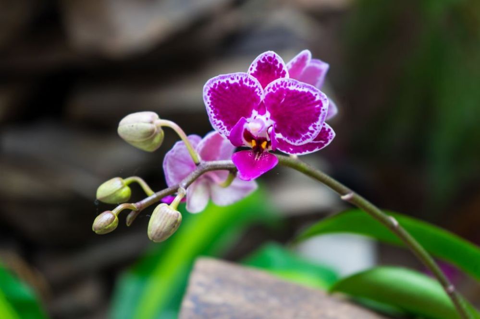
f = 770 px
Width-wise, the magenta speckled petal at (295, 110) comes in at 3.3cm.
From the lens, the curved stem at (386, 222) is about 39.8cm away.
The z-distance from the camera to the magenta speckled petal at (295, 110) is 37.5cm.
The straight-line distance between the curved stem at (386, 222) and the pink orchid flower at (269, 111) is 8.6cm.
